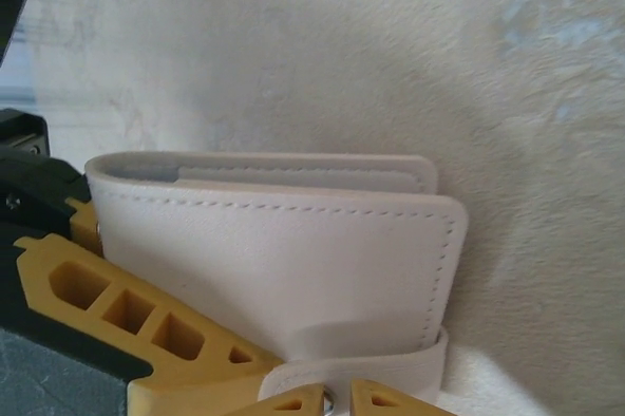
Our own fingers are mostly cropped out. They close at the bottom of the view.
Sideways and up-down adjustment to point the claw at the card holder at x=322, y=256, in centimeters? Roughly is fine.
left 0, up 3
